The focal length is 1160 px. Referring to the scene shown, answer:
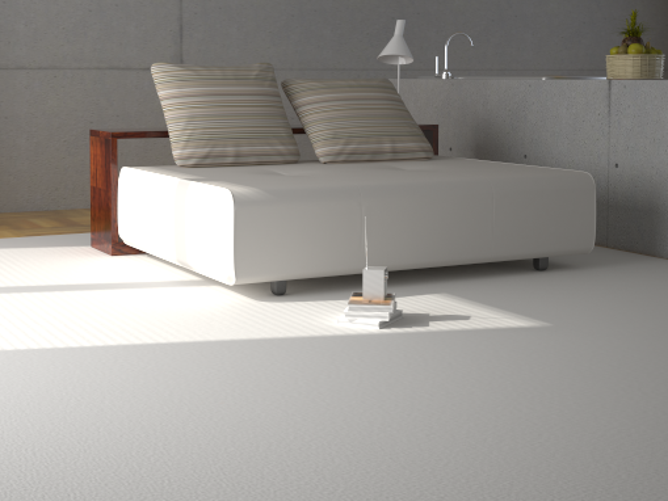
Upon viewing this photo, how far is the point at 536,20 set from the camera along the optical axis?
1088 centimetres

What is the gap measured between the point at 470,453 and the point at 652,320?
2026 mm

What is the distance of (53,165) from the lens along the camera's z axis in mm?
8824

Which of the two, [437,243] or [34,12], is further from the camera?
[34,12]

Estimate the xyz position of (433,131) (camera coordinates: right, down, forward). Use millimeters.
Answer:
(653, -782, 7620)

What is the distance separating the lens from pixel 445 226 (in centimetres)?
581

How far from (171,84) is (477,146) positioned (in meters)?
2.51

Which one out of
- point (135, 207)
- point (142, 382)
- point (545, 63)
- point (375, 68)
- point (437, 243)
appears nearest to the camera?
point (142, 382)

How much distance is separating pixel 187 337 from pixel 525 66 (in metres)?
7.02

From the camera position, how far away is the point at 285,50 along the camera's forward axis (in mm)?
9658

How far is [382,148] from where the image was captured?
22.8 feet

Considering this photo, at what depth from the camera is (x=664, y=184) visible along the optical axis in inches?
263

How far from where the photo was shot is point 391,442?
3361mm

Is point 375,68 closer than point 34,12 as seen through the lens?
No

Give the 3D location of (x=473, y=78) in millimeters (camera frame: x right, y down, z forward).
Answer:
(1004, -1249, 8371)

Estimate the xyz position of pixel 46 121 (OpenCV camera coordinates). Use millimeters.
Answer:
(-2204, -988, 8751)

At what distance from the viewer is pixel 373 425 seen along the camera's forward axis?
138 inches

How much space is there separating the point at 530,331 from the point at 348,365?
953 mm

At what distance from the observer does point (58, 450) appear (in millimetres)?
3246

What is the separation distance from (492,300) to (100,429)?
8.09 ft

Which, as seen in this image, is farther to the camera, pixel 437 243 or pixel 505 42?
pixel 505 42

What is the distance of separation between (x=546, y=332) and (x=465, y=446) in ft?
5.09

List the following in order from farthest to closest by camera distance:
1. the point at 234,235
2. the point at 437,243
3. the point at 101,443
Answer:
the point at 437,243
the point at 234,235
the point at 101,443
